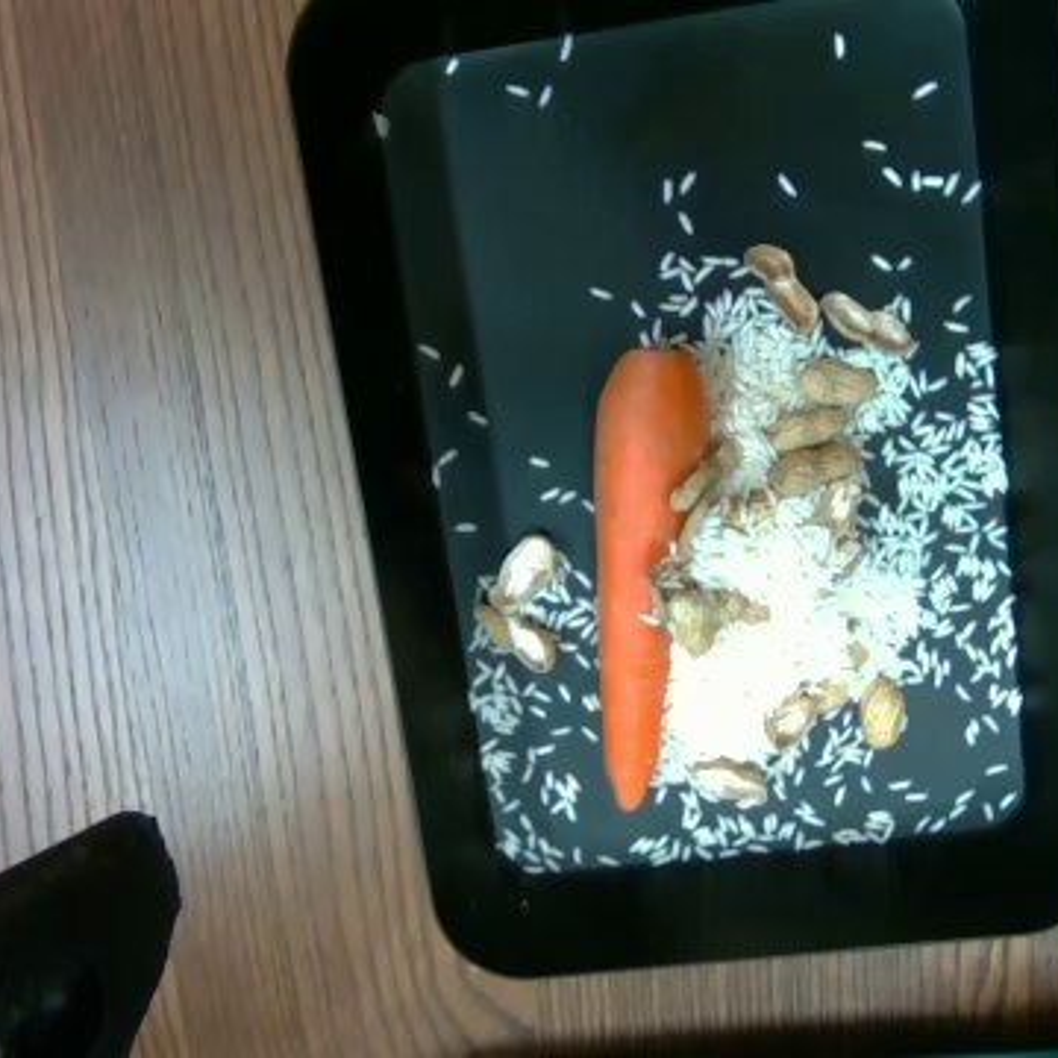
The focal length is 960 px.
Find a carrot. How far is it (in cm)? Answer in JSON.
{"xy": [656, 407], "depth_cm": 25.4}
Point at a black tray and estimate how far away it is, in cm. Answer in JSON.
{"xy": [956, 883], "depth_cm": 29.0}
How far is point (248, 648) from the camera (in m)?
0.30
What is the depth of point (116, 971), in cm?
8.5
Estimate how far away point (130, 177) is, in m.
0.28
